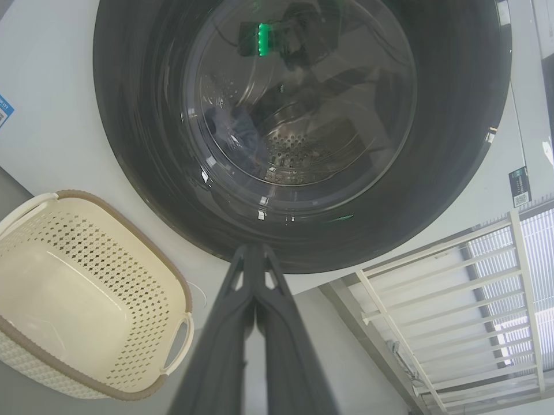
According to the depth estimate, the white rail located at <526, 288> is 1475 mm from the camera.
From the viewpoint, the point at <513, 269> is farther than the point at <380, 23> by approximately 1115 mm.
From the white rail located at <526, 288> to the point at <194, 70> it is 1889 mm.
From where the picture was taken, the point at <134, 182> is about 382 mm away.
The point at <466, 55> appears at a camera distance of 289 mm.
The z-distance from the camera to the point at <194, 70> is 347 mm.
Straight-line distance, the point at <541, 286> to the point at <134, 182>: 2018 mm.
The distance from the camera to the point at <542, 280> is 1497 mm.
